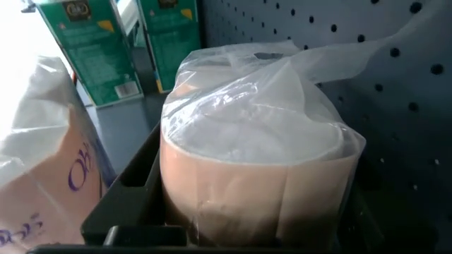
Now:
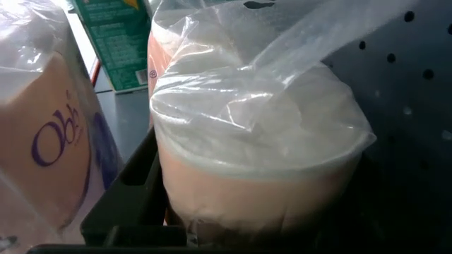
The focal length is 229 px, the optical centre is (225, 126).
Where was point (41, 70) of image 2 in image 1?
[67, 123]
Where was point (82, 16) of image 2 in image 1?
[60, 40]
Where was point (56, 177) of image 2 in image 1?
[83, 197]
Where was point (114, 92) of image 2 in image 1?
[95, 107]
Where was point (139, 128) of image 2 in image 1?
[125, 141]
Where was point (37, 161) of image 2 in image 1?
[71, 187]
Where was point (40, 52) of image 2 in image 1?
[61, 106]
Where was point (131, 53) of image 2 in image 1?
[109, 71]
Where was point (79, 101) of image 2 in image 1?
[87, 135]
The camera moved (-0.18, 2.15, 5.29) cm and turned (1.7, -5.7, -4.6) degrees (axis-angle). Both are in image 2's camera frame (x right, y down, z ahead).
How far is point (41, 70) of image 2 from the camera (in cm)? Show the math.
In image 1: (67, 123)
Lens distortion: small
With the camera's turn undone = (67, 123) rotated by (-1.7, 5.7, 4.6) degrees = (99, 119)
Parallax in x = 99 - 41 = 58 px
Pixels from centre = 99 - 225 = -126 px
Depth = (focal length × move right - pixels from centre × move ahead) / parallax = (229 × (-0.18) - (-126) × 5.29) / 58 = (-41.22 - (-666.54)) / 58 = 625.32 / 58 = 10.8 cm
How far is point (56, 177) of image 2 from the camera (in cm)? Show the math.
In image 1: (83, 197)
Lens distortion: small
With the camera's turn undone = (83, 197) rotated by (-1.7, 5.7, 4.6) degrees = (107, 190)
Parallax in x = 107 - 56 = 51 px
Pixels from centre = 107 - 225 = -118 px
Depth = (focal length × move right - pixels from centre × move ahead) / parallax = (229 × (-0.18) - (-118) × 5.29) / 51 = (-41.22 - (-624.22)) / 51 = 583 / 51 = 11.4 cm
